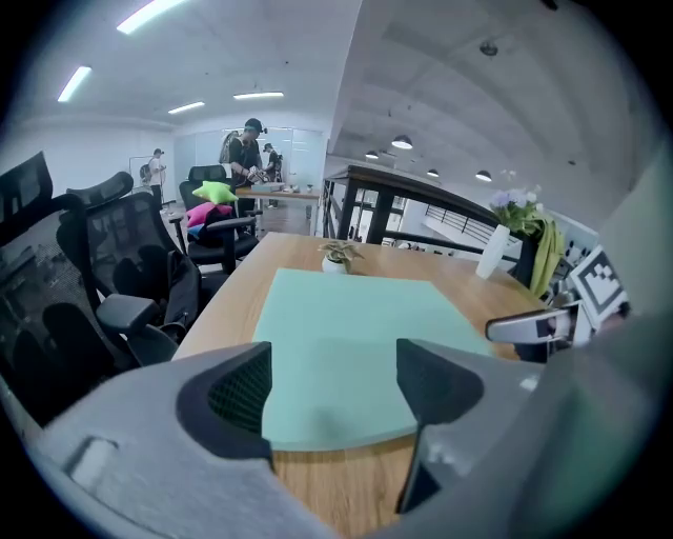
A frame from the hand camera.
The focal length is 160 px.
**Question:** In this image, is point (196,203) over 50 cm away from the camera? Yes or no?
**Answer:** yes

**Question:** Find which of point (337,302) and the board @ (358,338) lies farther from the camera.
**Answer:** point (337,302)

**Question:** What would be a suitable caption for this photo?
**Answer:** A robot gripper hovers over a wooden table in a bright office with people working in the background.

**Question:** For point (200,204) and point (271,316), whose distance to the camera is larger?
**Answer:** point (200,204)

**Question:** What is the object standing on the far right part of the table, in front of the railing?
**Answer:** A white vase of flowers

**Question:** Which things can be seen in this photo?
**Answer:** In view are a gripper, a wooden table, a light green mat, a small potted plant, a vase of flowers, black office chairs, colourful cushions, a dark railing, ceiling lights and a few people.

